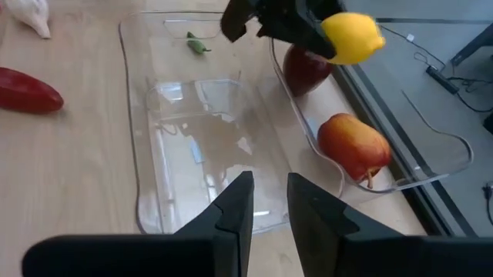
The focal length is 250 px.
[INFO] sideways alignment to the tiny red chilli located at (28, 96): 26.2 cm left
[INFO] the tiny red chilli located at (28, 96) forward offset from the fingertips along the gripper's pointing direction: 18.5 cm
